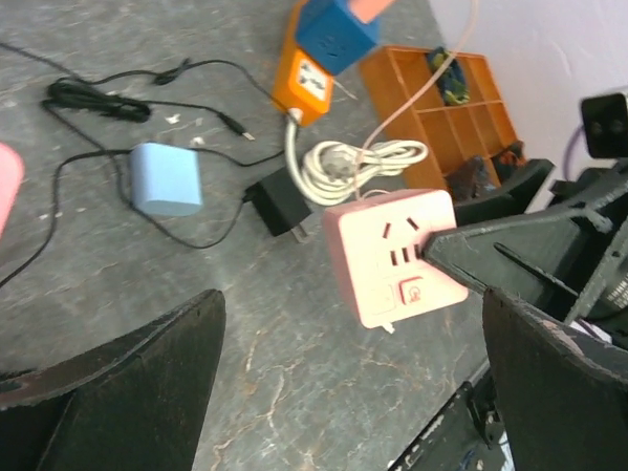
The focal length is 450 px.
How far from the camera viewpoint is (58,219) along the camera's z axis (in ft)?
0.95

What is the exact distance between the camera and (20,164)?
258 mm

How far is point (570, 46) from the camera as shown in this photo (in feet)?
2.30

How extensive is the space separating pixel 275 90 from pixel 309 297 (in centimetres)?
20.3

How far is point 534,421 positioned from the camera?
99 mm

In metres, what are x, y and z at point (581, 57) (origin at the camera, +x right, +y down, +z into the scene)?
(0.434, -0.290, 0.695)

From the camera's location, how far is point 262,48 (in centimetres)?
46.1

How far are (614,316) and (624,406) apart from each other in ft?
0.75

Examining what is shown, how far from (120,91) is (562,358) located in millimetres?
343

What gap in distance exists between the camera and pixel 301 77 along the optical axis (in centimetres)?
44.0

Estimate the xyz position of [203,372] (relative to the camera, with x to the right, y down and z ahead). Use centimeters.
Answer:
(-3.1, 3.9, 13.0)

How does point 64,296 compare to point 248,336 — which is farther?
point 248,336

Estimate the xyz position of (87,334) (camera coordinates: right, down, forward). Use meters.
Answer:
(-0.134, 0.059, 0.282)

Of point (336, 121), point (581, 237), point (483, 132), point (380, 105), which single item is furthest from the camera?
point (483, 132)

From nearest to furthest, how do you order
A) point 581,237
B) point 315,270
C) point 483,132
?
point 581,237
point 315,270
point 483,132

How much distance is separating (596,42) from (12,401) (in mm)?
849

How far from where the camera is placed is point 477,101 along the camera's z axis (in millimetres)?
723

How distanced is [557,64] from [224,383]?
28.58 inches

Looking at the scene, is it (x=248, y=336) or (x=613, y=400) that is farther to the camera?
(x=248, y=336)

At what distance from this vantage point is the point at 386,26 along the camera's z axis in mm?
659

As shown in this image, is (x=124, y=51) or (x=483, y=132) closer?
(x=124, y=51)

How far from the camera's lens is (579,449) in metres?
0.08

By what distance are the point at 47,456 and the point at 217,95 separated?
0.37 m
